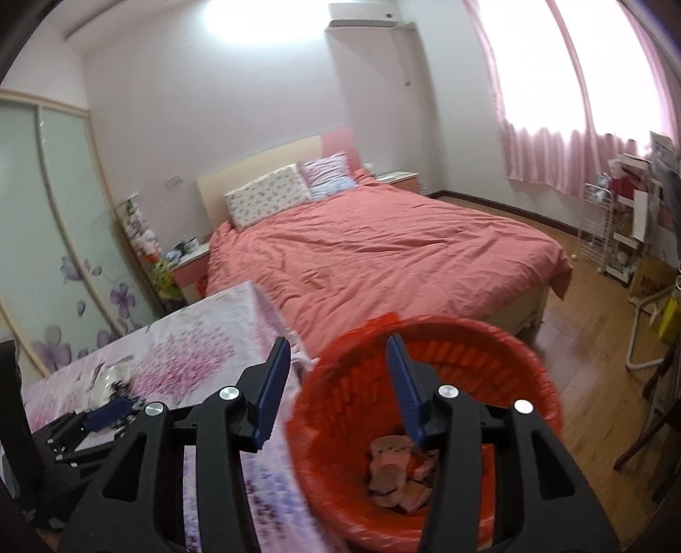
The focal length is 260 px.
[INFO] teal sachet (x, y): Not in this picture
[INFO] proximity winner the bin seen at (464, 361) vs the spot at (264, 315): The bin seen at (464, 361)
